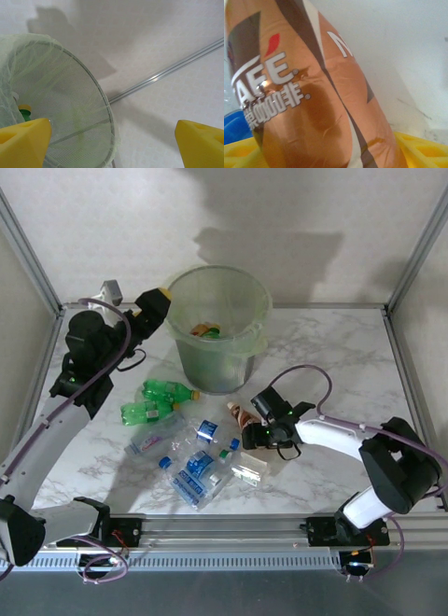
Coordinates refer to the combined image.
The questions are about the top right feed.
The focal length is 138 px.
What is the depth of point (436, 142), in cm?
9.1
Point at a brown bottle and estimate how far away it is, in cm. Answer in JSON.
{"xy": [311, 98], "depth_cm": 5.3}
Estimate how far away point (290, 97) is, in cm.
5.2
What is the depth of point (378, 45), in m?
0.088
